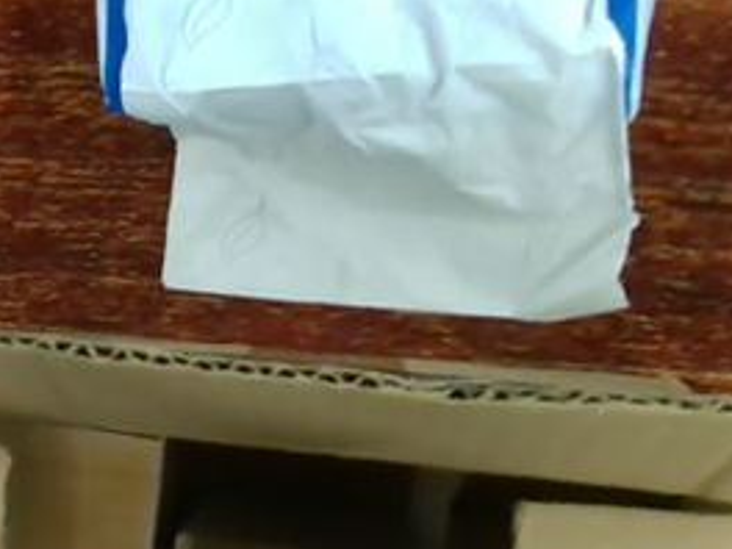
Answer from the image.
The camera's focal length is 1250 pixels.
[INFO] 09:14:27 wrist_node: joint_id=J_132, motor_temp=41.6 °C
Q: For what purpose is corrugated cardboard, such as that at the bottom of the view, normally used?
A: It is normally used to make boxes and packaging that protect goods during storage and shipping.
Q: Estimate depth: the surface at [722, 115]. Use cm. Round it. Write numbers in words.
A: thirty-eight centimetres
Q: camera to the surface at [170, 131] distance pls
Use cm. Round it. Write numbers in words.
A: thirty-nine centimetres
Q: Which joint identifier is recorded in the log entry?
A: The recorded joint identifier is J_132.
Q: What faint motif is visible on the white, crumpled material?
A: Leaf-shaped outlines
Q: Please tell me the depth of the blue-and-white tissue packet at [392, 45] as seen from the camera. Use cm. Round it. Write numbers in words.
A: thirty-three centimetres
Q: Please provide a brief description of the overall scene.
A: A crumpled white sheet extends from a blue-edged white object at the top of the view, resting on a reddish-brown surface with a streaked, wood-like appearance. Below it, the exposed edge of a piece of corrugated cardboard runs across the image. Further cardboard pieces and dark gaps are visible at the bottom.
